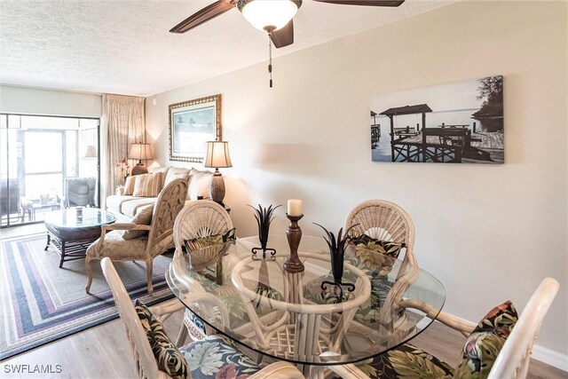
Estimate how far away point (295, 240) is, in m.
1.757
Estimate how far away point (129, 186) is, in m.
5.262
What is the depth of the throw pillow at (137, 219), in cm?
293.2
